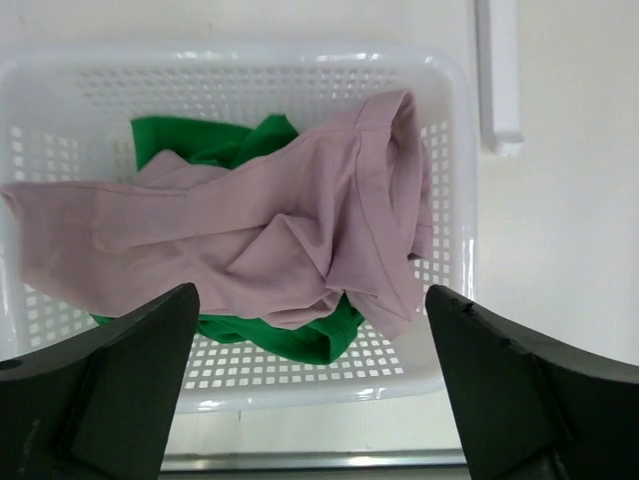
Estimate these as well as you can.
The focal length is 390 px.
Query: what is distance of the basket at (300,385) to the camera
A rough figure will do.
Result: 300mm.
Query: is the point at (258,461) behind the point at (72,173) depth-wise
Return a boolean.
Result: True
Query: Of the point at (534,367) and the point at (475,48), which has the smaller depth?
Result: The point at (534,367).
